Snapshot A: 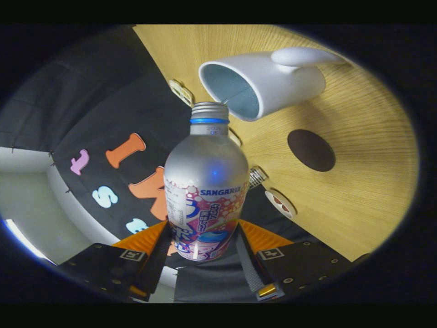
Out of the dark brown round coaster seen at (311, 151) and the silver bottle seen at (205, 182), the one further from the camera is the dark brown round coaster.
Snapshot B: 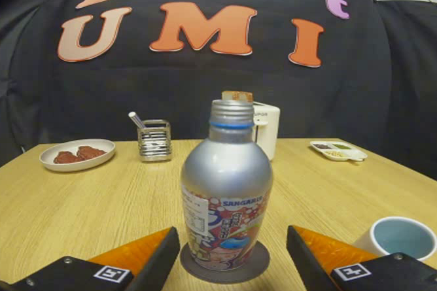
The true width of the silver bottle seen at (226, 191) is 7 centimetres.
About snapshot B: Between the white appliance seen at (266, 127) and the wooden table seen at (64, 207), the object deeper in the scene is the white appliance.
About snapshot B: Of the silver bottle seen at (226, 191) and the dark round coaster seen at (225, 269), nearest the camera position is the silver bottle.
